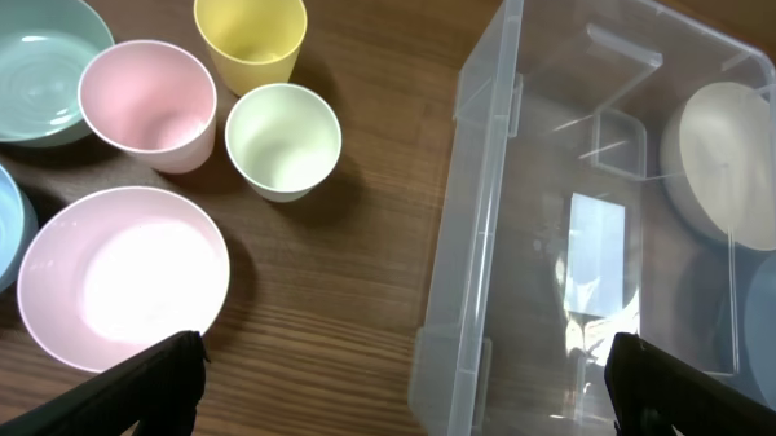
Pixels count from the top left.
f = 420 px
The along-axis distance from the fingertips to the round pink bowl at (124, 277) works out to 0.179 m.
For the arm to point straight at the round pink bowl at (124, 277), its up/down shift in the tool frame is 0.110 m down.
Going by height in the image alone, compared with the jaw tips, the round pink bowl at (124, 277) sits higher.
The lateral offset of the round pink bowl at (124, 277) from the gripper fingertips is 0.208 m left.
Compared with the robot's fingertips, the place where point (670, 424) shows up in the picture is lower.
